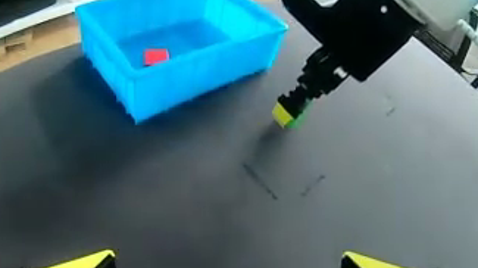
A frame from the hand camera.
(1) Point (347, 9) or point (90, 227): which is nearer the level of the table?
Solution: point (90, 227)
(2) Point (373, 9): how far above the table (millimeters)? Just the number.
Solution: 180
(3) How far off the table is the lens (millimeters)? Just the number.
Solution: 250
